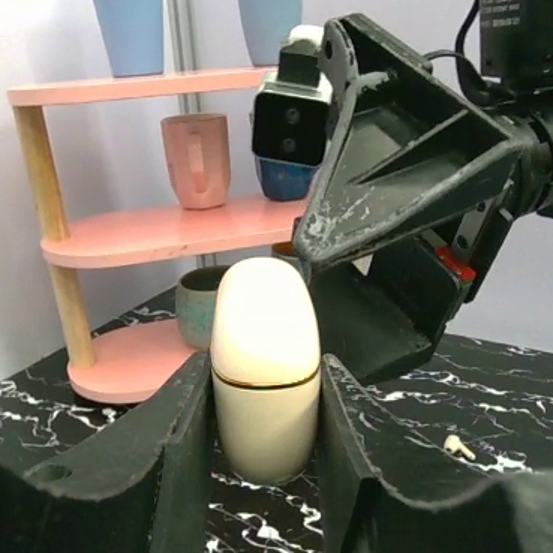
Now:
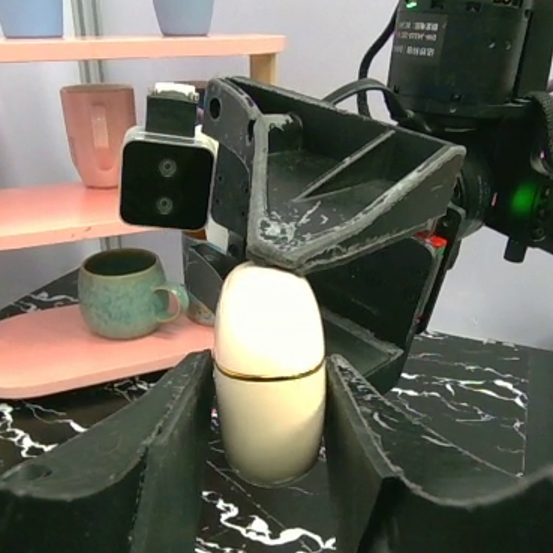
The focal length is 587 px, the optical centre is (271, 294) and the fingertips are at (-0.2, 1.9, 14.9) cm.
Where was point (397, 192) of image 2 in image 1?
[433, 195]
